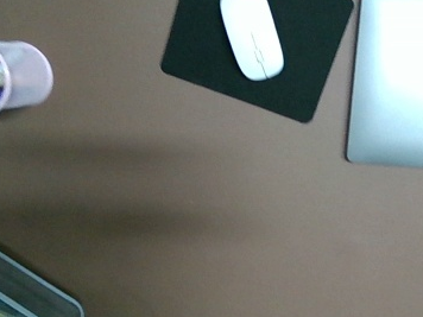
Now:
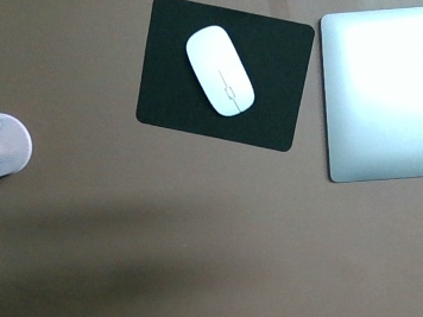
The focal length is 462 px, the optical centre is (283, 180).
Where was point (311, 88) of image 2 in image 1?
[341, 63]
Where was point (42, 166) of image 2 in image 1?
[59, 103]
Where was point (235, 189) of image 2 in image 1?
[250, 153]
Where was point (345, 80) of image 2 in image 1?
[377, 60]
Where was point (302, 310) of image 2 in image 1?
[297, 281]
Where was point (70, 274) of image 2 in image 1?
[75, 213]
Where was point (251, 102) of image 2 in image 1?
[279, 69]
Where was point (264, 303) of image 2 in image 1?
[261, 269]
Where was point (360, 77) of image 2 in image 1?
[393, 59]
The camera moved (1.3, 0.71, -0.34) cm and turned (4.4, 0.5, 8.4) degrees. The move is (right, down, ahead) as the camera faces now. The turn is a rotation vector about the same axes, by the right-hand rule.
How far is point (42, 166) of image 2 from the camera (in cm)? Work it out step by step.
In image 1: (59, 103)
Lens distortion: small
Without the rotation = (59, 103) rotated by (-4.4, -0.5, -8.4) degrees = (49, 172)
Disparity in x = 49 - 42 = 7 px, too small to triangulate
Depth by eye ≈ 61.4 cm
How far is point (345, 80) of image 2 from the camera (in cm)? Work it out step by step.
In image 1: (377, 60)
Lens distortion: small
Without the rotation = (377, 60) rotated by (-4.4, -0.5, -8.4) degrees = (356, 85)
Disparity in x = 356 - 345 = 11 px
Pixels from centre = 356 - 283 = 73 px
Depth = (focal length * move right - pixels from centre * move ahead) / disparity = (462 * 1.3 - 73 * (-0.34)) / 11 = (600.6 - (-24.82)) / 11 = 625.42 / 11 = 56.9 cm
